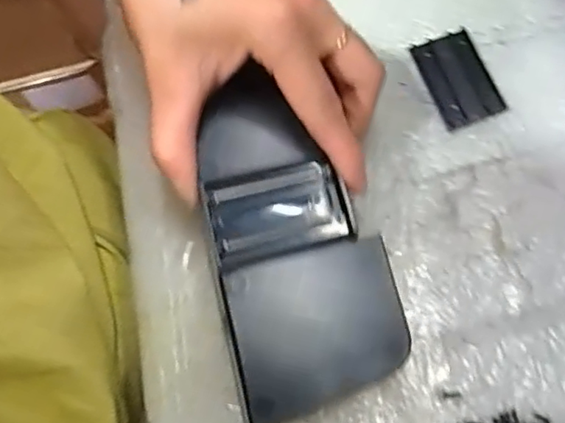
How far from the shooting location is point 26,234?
0.248 m

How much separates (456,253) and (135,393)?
0.203 meters

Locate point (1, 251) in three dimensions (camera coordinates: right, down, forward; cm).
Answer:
(-9.8, 1.4, 23.3)

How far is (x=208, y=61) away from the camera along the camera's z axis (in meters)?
0.246

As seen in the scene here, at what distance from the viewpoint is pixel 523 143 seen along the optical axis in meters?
0.289

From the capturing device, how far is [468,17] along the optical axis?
1.025ft

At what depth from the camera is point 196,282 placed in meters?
0.295

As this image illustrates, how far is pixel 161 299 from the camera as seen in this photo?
0.968 feet

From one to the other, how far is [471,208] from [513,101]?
66 millimetres

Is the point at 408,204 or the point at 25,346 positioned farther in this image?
the point at 408,204

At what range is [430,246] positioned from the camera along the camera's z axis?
0.281 meters

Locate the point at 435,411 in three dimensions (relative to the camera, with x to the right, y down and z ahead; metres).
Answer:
(0.069, 0.090, 0.259)

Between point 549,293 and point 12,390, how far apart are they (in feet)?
0.742

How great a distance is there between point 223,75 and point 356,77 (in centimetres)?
5.8

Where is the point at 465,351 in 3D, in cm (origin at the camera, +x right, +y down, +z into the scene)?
(8.6, 6.5, 26.6)

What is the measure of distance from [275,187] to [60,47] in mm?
751

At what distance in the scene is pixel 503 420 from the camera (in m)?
0.251

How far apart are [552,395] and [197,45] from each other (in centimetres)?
21.8

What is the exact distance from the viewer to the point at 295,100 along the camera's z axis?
245mm
